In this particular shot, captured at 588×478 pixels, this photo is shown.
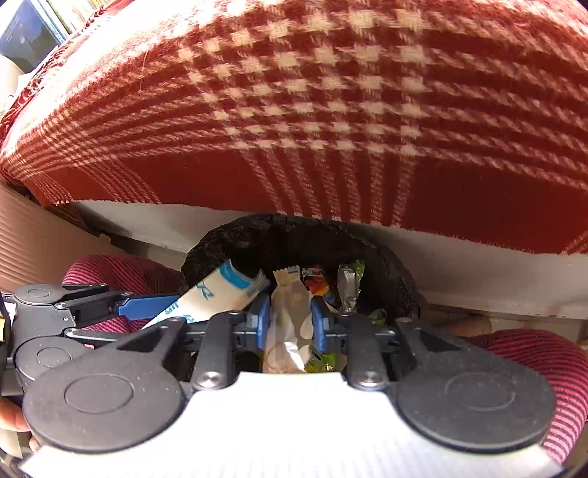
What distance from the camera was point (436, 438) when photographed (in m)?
0.03

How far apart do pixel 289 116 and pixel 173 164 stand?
99mm

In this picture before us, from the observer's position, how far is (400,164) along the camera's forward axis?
0.11 meters

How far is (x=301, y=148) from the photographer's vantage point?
0.12 m

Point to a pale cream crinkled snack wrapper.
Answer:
(287, 316)

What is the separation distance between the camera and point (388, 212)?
6.01 inches

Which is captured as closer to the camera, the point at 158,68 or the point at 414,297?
the point at 158,68

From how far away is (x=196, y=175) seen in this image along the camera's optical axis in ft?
0.56

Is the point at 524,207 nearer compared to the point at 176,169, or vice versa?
the point at 524,207

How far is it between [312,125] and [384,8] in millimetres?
58

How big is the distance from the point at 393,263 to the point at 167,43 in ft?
0.86

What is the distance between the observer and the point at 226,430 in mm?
41

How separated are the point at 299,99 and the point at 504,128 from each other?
75mm

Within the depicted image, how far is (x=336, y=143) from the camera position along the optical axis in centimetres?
11.0

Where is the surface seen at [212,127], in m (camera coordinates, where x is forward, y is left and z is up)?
(0.120, 0.038, 0.051)

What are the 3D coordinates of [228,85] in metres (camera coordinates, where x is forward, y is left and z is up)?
(0.093, 0.024, 0.058)

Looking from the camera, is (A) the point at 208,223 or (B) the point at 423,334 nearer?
(B) the point at 423,334

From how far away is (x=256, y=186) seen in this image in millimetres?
168
